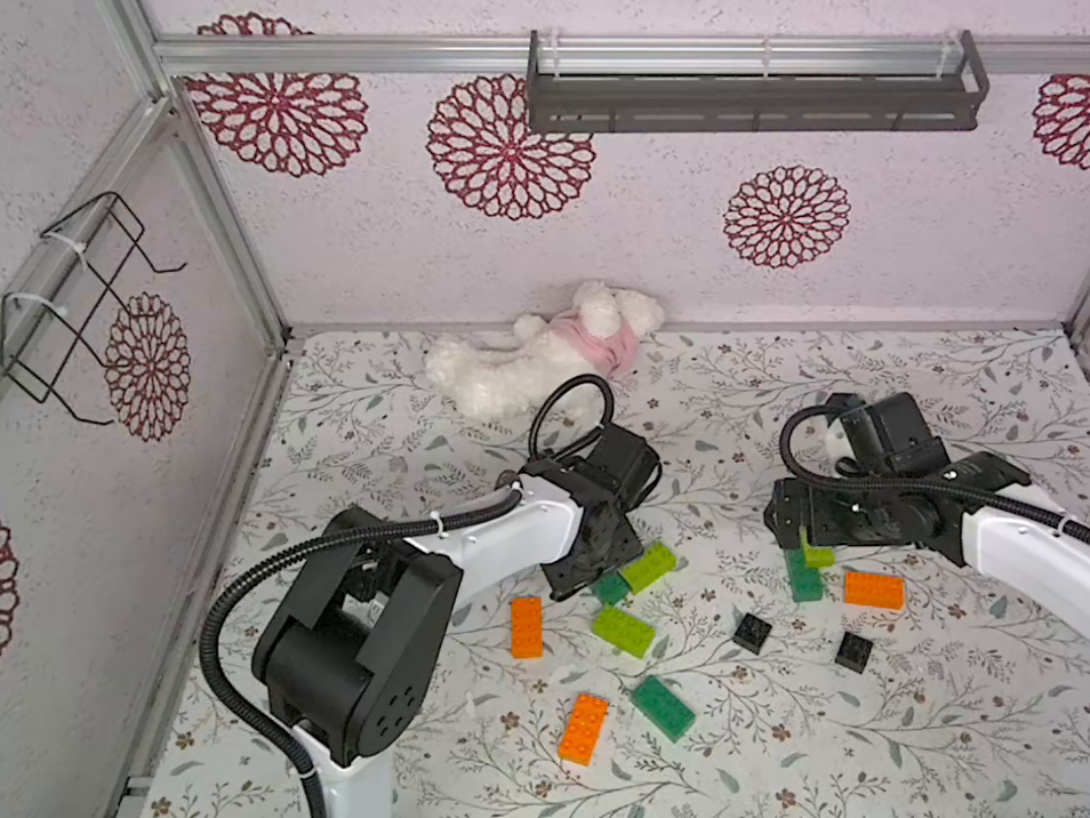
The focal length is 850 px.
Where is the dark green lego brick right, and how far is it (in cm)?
(807, 579), 96.7 cm
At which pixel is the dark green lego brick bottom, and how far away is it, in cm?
(662, 708), 87.1 cm
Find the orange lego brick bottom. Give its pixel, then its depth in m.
(579, 739), 0.851 m
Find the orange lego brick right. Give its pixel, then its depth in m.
(864, 590), 0.959 m
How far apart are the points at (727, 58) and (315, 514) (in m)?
0.722
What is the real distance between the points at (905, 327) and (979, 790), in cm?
65.6
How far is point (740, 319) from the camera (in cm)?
127.1
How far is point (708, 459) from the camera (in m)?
1.093
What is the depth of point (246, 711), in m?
0.511
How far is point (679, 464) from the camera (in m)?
1.086
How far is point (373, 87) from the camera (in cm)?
99.3
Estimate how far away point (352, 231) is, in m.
1.142
